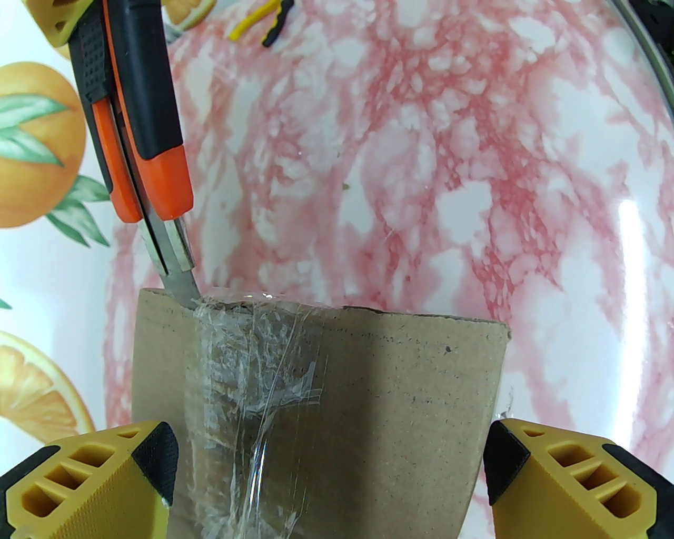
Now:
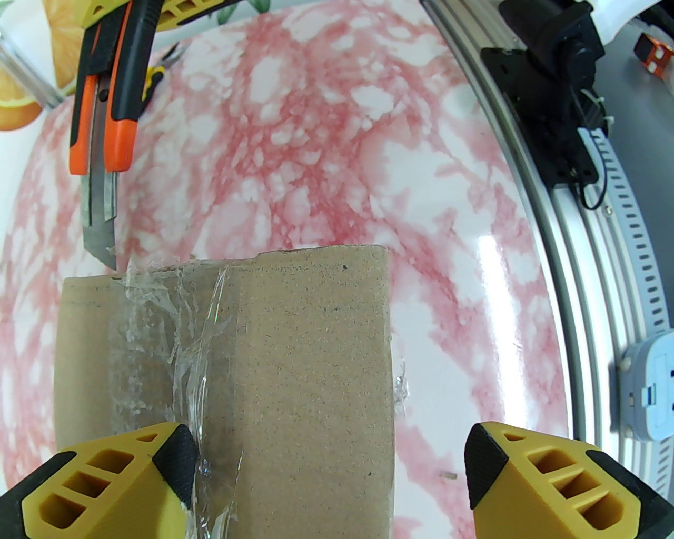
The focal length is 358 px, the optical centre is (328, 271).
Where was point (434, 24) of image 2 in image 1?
out of view
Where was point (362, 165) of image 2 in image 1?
[531, 100]
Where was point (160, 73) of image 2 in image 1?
[289, 1]
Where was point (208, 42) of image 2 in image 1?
out of view
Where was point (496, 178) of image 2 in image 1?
[662, 135]
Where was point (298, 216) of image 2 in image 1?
[466, 148]
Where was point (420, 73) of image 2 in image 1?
[576, 10]
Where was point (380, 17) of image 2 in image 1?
out of view
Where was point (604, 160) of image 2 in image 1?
out of view
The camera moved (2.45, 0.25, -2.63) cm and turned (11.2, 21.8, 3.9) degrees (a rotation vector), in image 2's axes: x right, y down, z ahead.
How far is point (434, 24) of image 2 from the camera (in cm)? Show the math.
Same point in image 1: out of view, so can't triangulate
Estimated depth ≈ 36.0 cm
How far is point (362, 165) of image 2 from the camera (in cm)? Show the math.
Same point in image 1: (531, 100)
Lens distortion: too large to triangulate
Estimated depth ≈ 30.1 cm
